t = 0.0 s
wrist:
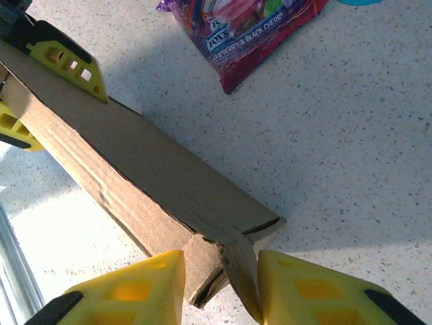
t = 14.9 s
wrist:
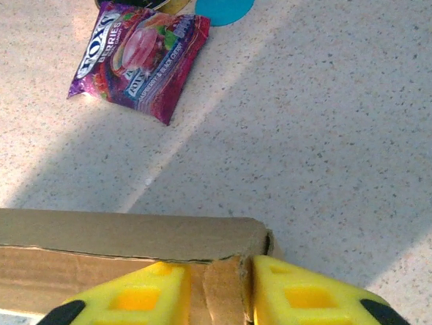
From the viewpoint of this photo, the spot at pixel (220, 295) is 3.3 inches away.
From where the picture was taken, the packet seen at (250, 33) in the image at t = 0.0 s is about 9.6 inches away.
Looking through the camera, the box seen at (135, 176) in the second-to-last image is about 5.3 inches away.
